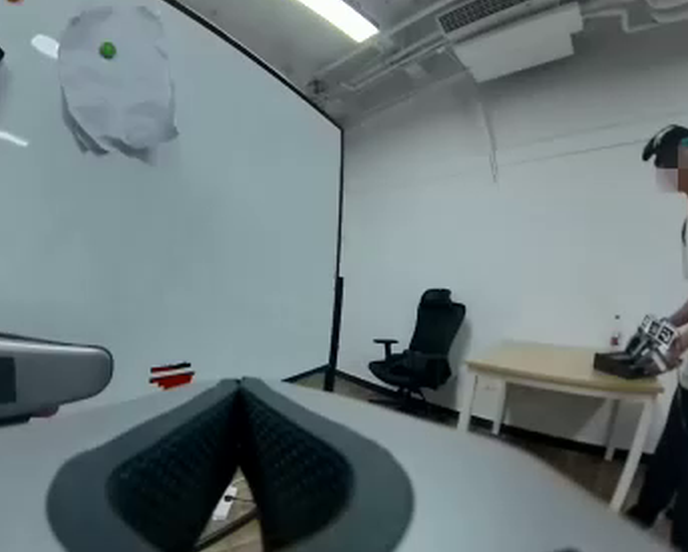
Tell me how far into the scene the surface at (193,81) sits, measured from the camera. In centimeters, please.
50.3
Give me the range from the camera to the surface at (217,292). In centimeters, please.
62.1
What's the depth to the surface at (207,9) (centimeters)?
193.5
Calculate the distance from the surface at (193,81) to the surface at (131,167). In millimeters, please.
256
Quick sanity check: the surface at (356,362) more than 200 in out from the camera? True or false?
false
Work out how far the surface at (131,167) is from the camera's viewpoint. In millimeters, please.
411
